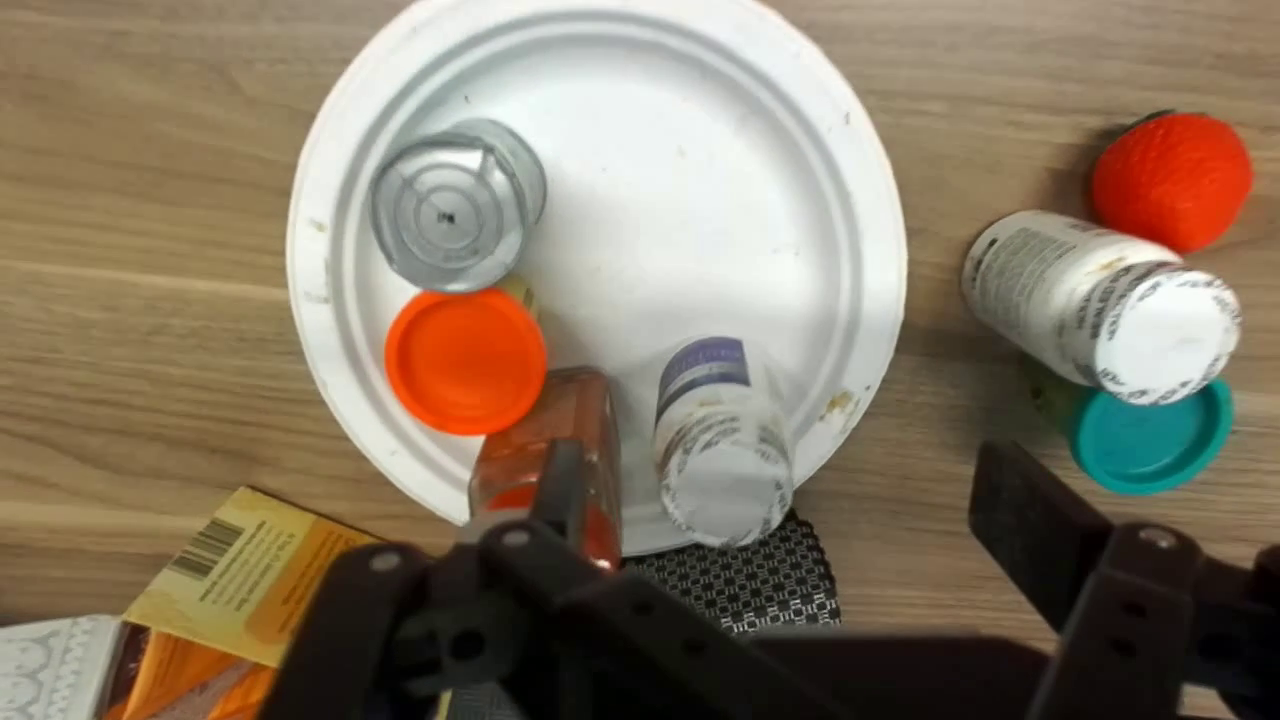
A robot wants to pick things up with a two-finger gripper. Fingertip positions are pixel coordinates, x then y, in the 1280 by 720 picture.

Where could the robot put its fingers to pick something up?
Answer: [[1032, 395], [1161, 206]]

